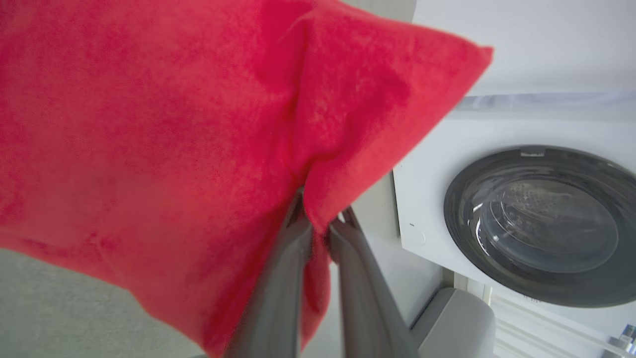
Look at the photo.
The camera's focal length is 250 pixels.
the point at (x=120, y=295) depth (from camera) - 143mm
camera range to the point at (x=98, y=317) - 138mm
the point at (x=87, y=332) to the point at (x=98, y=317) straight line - 11mm
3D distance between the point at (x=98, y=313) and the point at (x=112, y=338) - 24mm
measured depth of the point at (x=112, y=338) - 148mm
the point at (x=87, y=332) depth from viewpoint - 137mm
